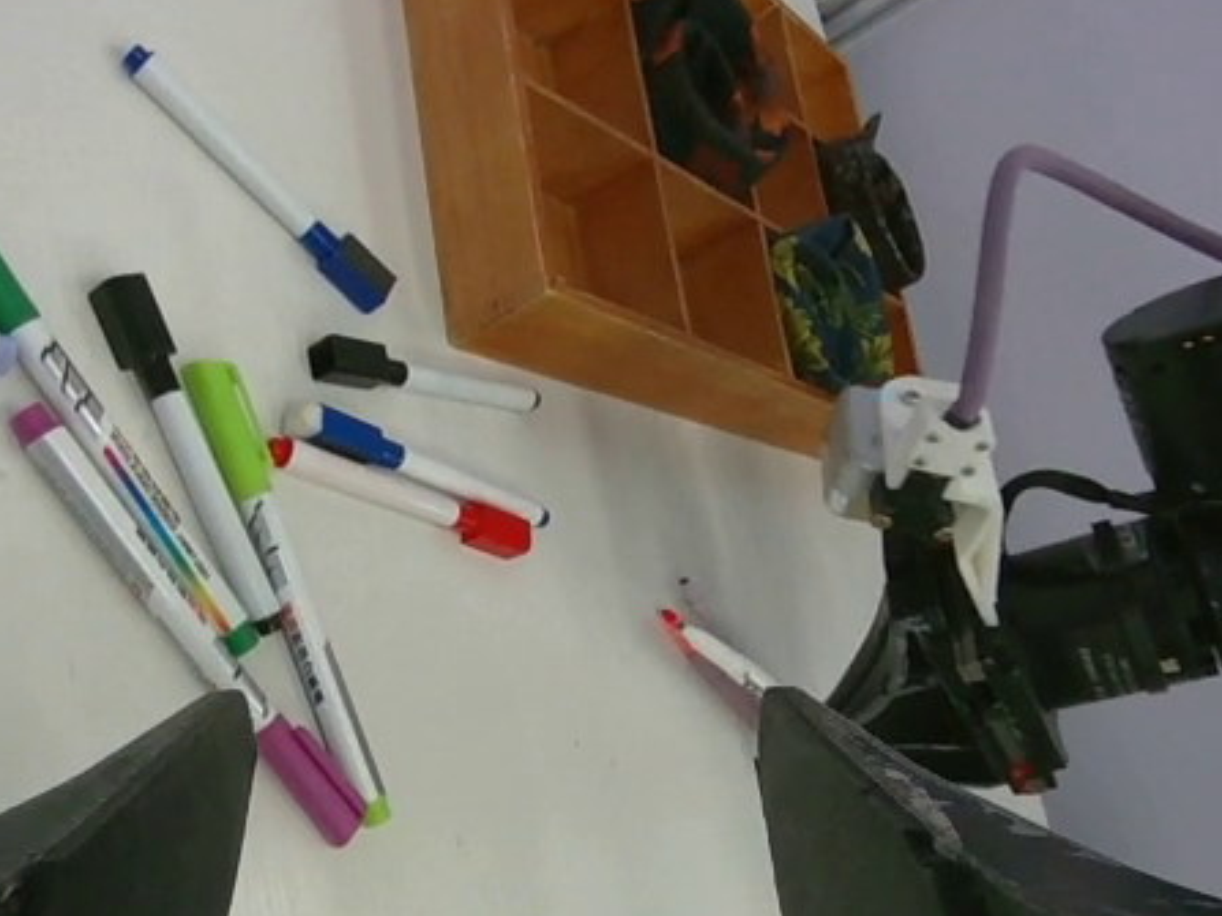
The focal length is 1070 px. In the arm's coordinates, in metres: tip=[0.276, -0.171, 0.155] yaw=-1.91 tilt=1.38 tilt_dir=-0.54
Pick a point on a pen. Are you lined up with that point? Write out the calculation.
Pen: pixel (211, 384)
Where the gripper would land if lowered straight down: (54, 845)
Error right in the picture ≈ 0.018 m
Error up in the picture ≈ 0.126 m
Picture right, in the arm's axes = (cos(yaw), sin(yaw)) = (cos(-1.91), sin(-1.91)) = (-0.333, -0.943)
Picture up, in the arm's axes = (-sin(yaw), cos(yaw)) = (0.943, -0.333)
Move = error right × picture right + error up × picture up = 0.018 × (-0.333, -0.943) + 0.126 × (0.943, -0.333) = (0.113, -0.059) m
Target = tip + move = (0.276, -0.171) + (0.113, -0.059) = (0.389, -0.230) m
Length of the move = √(0.113² + (-0.059)²) = 0.127 m
Lined up (within 0.02 m)? 0.127 ≥ 0.02, so no
